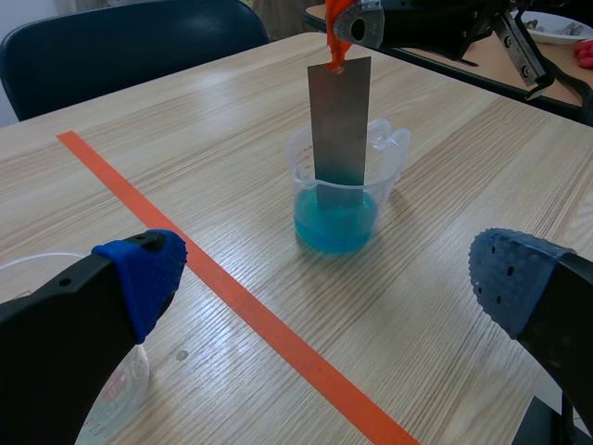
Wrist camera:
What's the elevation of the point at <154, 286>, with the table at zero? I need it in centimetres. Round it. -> 17
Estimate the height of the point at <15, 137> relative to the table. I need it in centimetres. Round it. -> 0
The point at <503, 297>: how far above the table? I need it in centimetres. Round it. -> 17
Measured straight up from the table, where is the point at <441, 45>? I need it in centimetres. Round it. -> 17
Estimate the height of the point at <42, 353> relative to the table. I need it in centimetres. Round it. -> 18
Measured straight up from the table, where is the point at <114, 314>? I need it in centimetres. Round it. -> 17
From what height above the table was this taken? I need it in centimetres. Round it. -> 25
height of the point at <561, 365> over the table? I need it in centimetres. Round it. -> 17
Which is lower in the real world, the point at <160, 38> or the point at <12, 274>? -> point at <160, 38>
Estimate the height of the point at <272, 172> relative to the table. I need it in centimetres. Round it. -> 0
